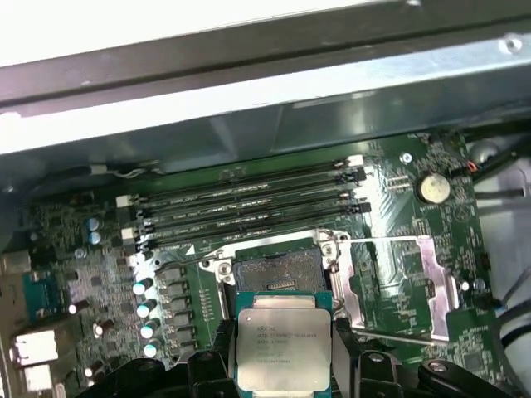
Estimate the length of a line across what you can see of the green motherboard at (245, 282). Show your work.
Physical size: about 28.8 cm
Edges: (63, 304), (484, 254)
Size in the image = sqrt((484 - 63)^2 + (304 - 254)^2) = 424 px
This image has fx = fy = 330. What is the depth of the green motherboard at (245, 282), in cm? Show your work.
Depth = focal length * physical size / size in the image = 330 * 28.8 / 424 = 22.4 cm
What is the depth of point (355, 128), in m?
0.18
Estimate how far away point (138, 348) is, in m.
0.22
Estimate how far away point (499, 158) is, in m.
0.23
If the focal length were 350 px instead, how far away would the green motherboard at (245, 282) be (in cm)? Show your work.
Depth = focal length * physical size / size in the image = 350 * 28.8 / 424 = 23.8 cm
